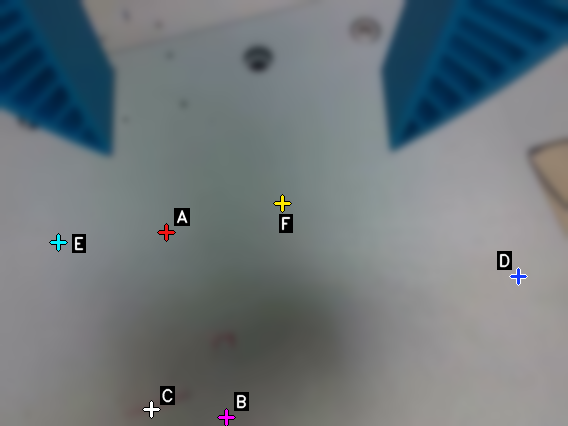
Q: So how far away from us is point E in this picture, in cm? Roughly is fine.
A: 32cm
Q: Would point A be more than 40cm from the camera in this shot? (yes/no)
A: no
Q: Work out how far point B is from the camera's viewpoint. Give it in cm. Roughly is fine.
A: 29cm
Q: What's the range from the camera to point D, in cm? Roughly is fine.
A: 32cm
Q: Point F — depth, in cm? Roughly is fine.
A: 33cm
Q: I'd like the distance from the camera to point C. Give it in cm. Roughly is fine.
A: 29cm
